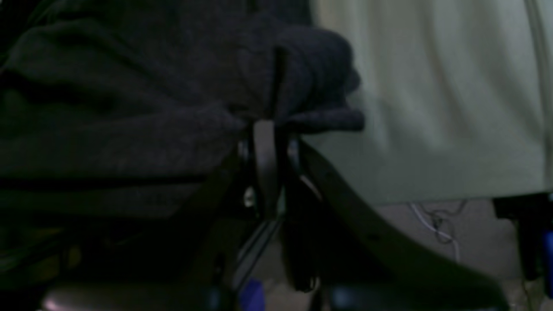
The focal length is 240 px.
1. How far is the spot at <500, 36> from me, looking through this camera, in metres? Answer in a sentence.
Relative to the camera, the spot at <500, 36> sits at a depth of 0.167 metres.
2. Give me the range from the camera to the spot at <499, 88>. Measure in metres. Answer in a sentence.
Looking through the camera, the spot at <499, 88> is about 0.170 metres away.
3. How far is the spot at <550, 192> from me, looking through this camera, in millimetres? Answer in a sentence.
The range from the camera to the spot at <550, 192> is 173 millimetres.
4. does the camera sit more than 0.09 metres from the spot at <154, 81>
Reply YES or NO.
YES.
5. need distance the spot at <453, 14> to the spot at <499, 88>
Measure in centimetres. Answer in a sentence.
Measured in 3D, the distance from the spot at <453, 14> to the spot at <499, 88> is 6.4 centimetres.
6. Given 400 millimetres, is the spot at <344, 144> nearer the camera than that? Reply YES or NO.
YES.
